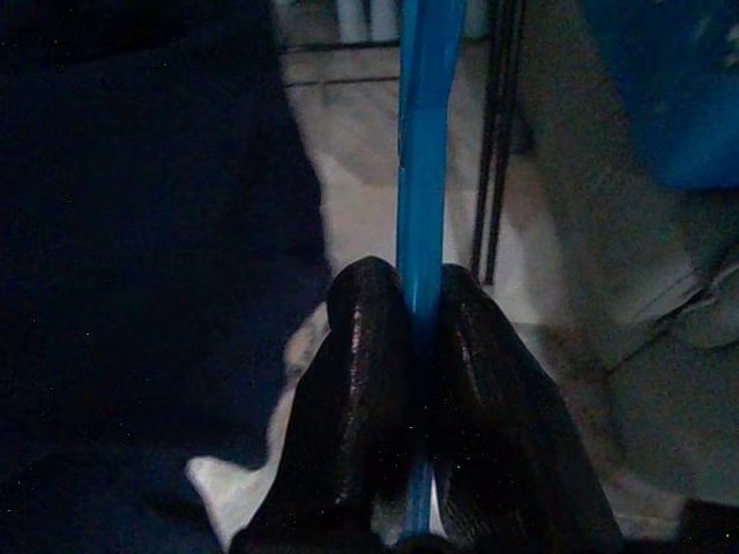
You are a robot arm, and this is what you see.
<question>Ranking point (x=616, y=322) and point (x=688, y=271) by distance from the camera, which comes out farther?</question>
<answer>point (x=616, y=322)</answer>
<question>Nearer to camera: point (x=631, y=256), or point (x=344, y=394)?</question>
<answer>point (x=344, y=394)</answer>
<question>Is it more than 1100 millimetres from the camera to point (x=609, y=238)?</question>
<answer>no</answer>
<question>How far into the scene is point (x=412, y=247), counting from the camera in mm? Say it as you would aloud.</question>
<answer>seventy-six millimetres</answer>
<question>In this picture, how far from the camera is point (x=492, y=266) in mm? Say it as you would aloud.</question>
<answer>eight hundred ninety-six millimetres</answer>
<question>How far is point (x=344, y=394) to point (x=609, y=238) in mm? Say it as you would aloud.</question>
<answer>five hundred thirty-six millimetres</answer>
